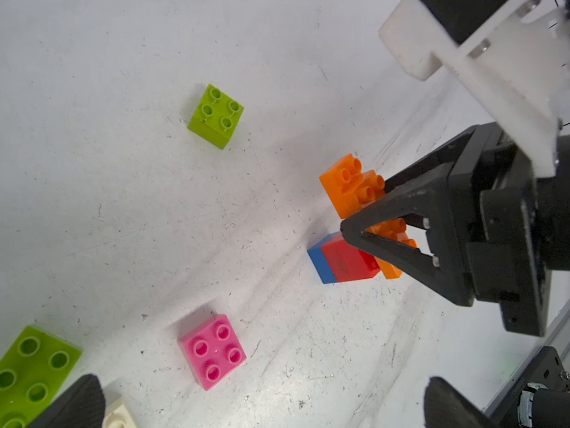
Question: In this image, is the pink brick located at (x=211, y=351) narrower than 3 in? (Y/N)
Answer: Y

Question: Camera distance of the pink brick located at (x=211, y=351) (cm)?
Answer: 19.1 cm

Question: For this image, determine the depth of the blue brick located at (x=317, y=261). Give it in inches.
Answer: 10.1 in

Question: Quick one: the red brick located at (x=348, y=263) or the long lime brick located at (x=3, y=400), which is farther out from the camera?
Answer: the red brick

